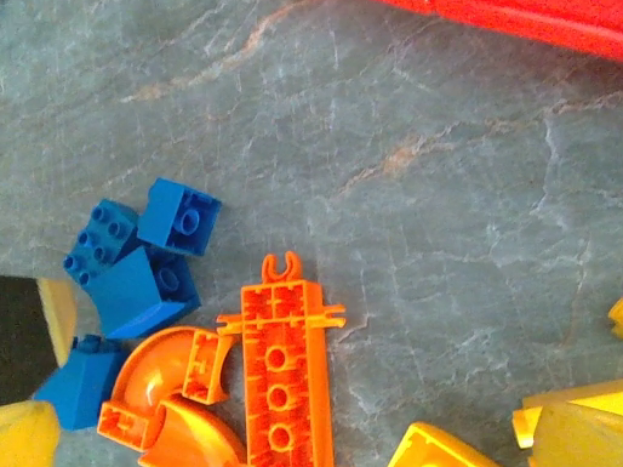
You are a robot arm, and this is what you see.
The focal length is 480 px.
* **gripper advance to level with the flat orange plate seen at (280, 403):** 83 mm
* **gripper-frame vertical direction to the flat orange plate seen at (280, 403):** down
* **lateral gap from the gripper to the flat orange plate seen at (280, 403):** 7 mm to the left
